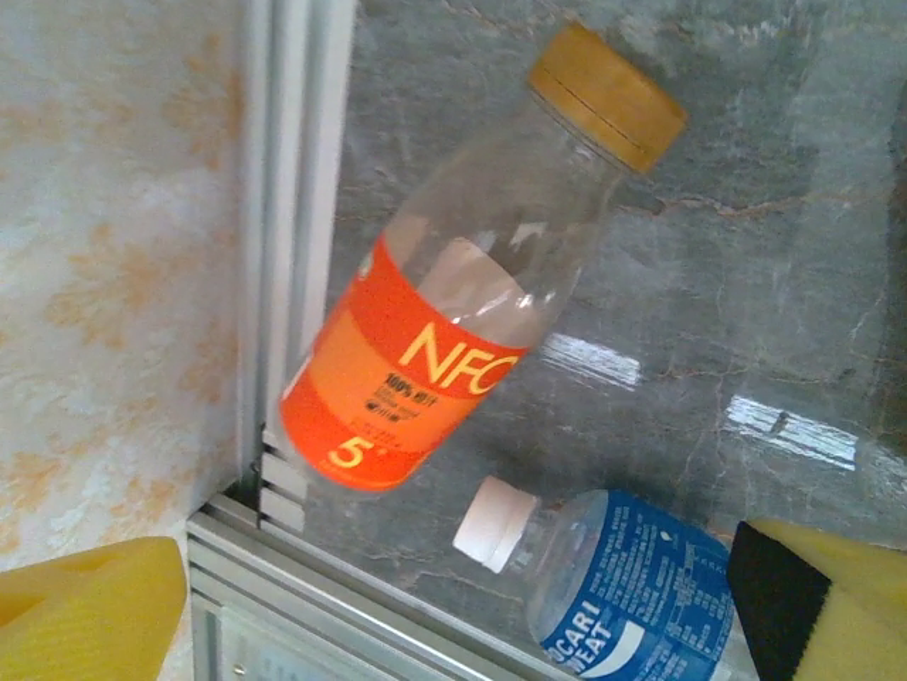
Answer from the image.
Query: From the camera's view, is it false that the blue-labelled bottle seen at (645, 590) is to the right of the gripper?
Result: No
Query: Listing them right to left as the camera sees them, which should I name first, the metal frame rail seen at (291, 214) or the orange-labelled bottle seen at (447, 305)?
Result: The orange-labelled bottle
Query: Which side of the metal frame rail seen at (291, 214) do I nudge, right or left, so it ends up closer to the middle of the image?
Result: Left
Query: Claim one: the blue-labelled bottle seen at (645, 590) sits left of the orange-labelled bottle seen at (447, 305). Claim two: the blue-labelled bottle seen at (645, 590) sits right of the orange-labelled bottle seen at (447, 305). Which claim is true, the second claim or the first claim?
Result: The second claim
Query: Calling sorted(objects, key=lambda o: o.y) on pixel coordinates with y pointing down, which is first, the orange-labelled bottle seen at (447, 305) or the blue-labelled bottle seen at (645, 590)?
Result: The orange-labelled bottle
